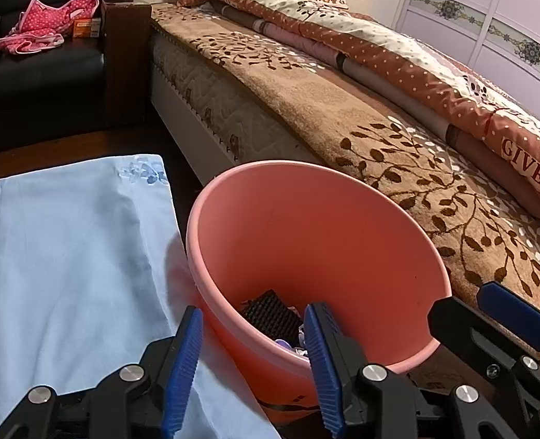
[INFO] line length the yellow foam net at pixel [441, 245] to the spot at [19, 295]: no yellow foam net in this image
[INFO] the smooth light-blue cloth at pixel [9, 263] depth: 190 mm
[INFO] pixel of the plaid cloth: plaid cloth not visible
